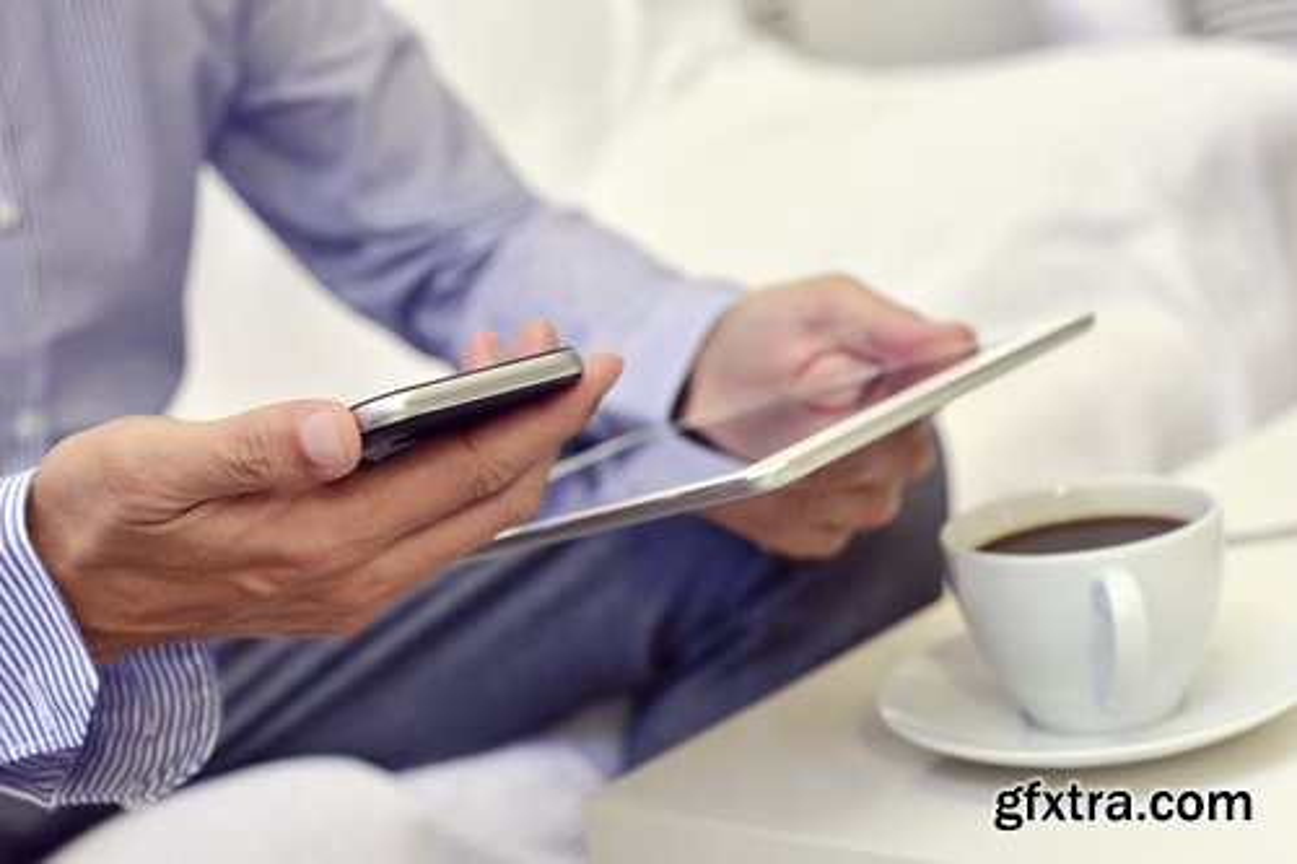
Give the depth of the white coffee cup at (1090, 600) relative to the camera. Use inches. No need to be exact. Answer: 45 in
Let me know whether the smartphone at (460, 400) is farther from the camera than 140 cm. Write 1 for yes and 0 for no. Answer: 0
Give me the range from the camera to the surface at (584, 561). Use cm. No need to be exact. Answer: 139 cm
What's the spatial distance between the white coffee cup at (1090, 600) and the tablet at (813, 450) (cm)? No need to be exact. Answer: 12 cm
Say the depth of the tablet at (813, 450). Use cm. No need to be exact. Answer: 110 cm
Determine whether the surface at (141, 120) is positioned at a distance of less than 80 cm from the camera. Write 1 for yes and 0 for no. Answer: 0
